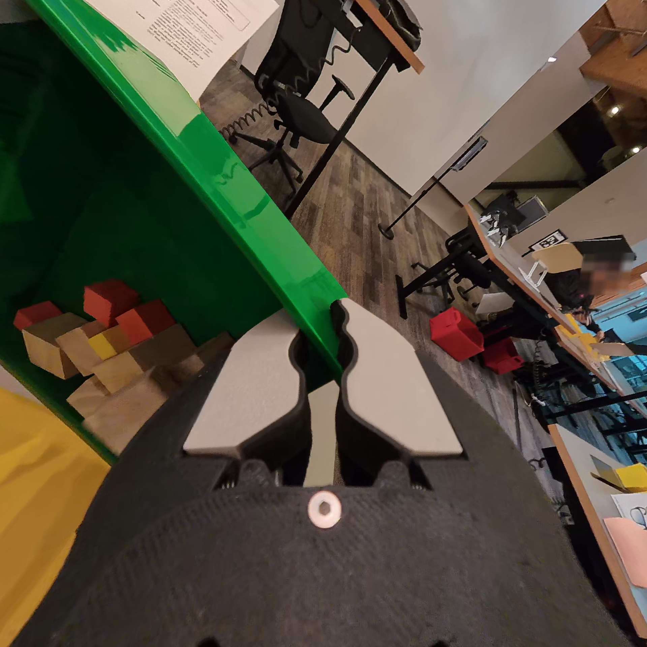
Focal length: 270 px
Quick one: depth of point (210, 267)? Roughly 20.5 centimeters
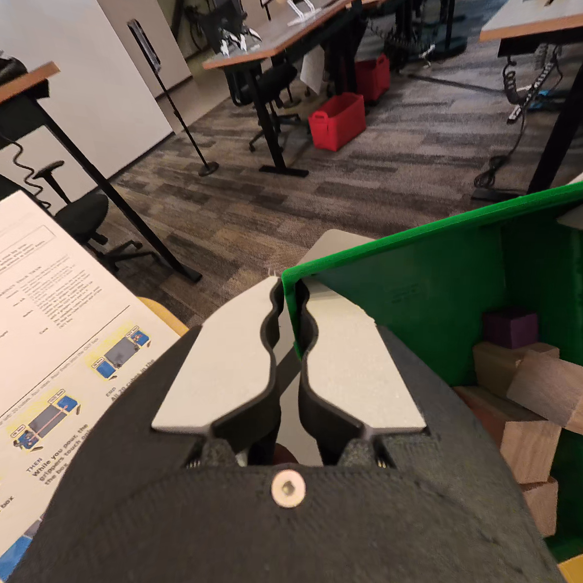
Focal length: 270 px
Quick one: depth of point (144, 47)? Roughly 222.3 centimeters
